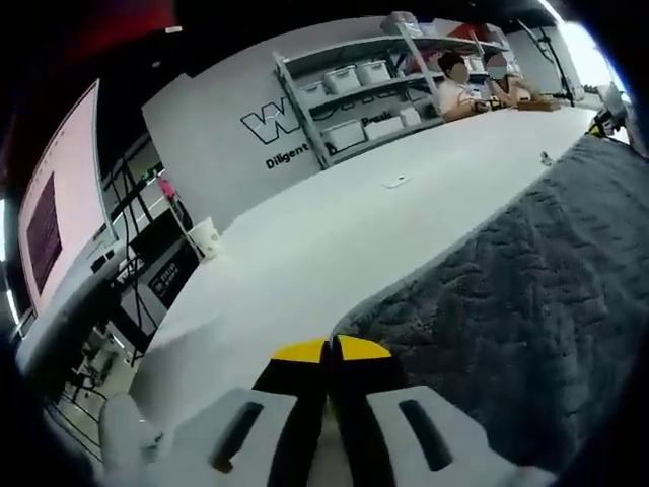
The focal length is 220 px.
Of point column 255, row 376 and point column 412, row 129, the more distant from the viewpoint is point column 412, row 129.
The camera depth at point column 297, row 268 is 0.231 m.
Of point column 357, row 354 and point column 184, row 323, the one in front from the camera's view is point column 357, row 354.
